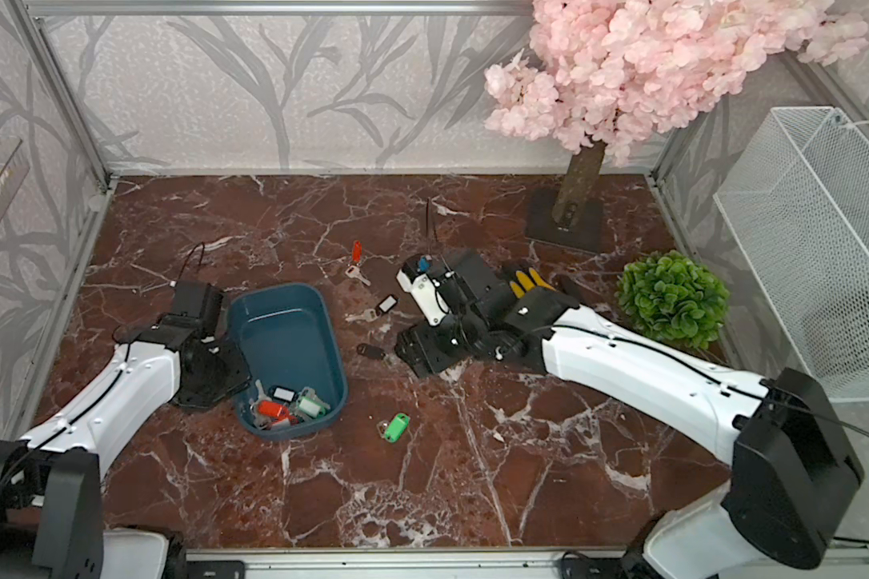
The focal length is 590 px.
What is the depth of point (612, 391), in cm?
54.4
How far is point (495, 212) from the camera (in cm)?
117.4
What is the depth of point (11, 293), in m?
0.97
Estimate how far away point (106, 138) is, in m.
1.20
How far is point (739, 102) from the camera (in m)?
1.04
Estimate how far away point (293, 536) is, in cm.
79.8
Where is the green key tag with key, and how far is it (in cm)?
(394, 431), 88.8 cm
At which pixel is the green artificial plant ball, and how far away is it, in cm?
(674, 291), 87.7 cm
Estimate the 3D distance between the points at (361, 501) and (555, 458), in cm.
29.1
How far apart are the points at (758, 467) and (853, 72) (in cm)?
66.7
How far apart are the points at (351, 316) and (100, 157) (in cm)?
63.1
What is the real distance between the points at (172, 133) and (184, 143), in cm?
3.5
